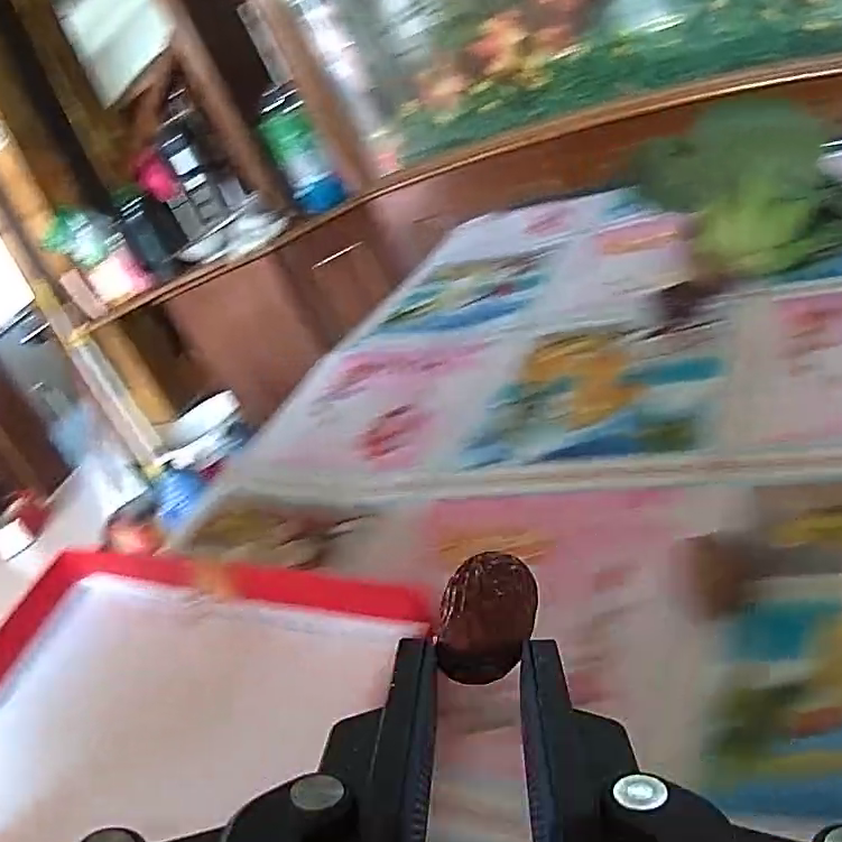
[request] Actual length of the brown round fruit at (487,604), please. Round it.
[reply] 1 inch
